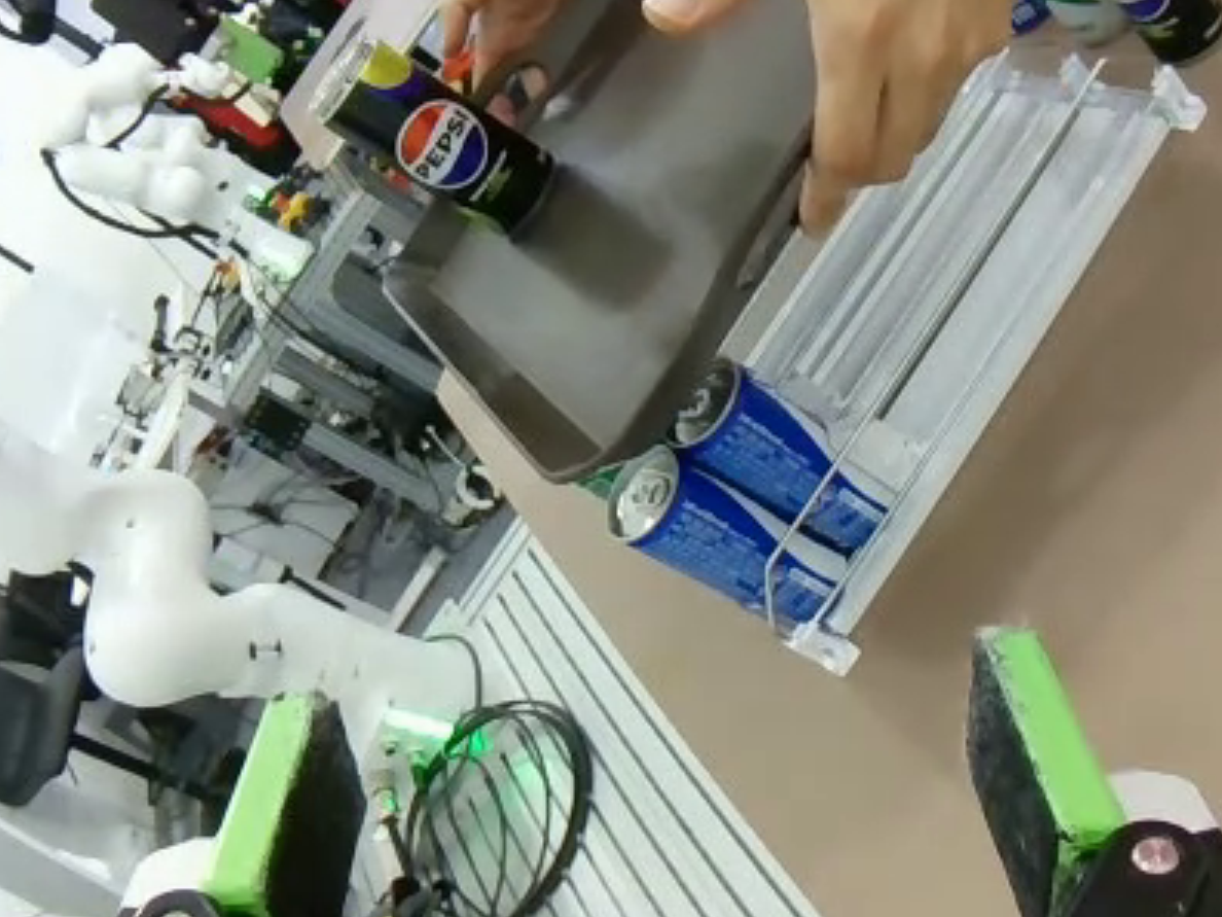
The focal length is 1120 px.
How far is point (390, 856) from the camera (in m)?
1.011
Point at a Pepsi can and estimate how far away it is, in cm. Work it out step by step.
Location: (735, 430)
Edge pixels: (756, 500), (813, 424)
Apparent size = sqrt((813 - 756)^2 + (500 - 424)^2) = 95 px
Actual size ≈ 4.8 cm
Distance = focal length * actual size / apparent size = 1120 * 4.8 / 95 = 56.6 cm
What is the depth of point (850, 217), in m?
0.775
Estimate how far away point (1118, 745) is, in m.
0.454
